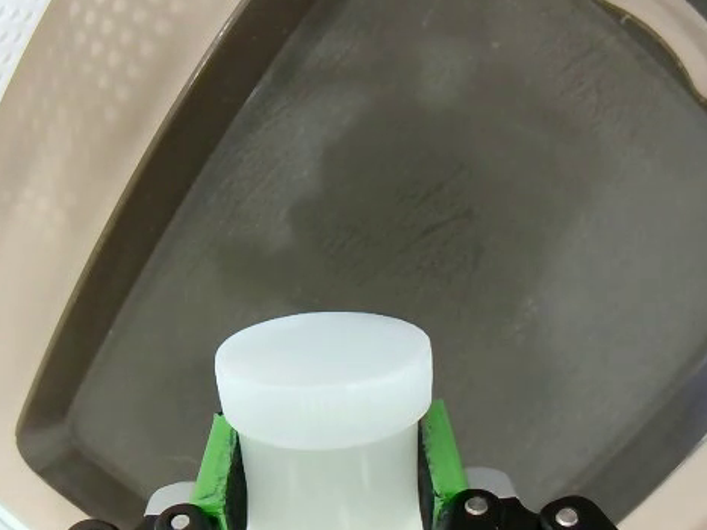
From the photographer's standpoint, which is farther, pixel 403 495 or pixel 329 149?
pixel 329 149

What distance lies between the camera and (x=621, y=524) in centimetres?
26.8

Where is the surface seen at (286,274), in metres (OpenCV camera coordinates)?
(-0.030, 0.004, 0.248)

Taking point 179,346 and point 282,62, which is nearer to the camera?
point 282,62

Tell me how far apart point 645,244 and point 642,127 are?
0.052m

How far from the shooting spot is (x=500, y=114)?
22.0 cm

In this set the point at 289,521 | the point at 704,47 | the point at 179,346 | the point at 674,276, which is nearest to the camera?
the point at 289,521

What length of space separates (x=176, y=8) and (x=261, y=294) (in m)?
0.139

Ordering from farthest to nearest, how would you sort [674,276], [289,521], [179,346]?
[179,346] → [674,276] → [289,521]

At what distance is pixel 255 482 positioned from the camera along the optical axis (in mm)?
120

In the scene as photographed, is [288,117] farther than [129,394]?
No

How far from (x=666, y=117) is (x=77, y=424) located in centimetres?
34.7

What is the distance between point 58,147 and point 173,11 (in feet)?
0.293

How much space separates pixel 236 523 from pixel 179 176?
0.537 feet

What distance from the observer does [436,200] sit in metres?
0.232

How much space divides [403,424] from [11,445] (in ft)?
1.015

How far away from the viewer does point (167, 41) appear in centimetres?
22.7

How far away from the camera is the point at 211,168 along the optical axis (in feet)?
0.778

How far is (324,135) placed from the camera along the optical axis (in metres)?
0.230

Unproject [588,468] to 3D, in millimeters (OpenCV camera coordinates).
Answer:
(125, 104, 256)

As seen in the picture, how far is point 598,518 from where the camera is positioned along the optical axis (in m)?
0.091

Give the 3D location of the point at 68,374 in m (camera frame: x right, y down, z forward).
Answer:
(-0.152, 0.057, 0.263)

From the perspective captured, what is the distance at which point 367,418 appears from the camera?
0.112 meters
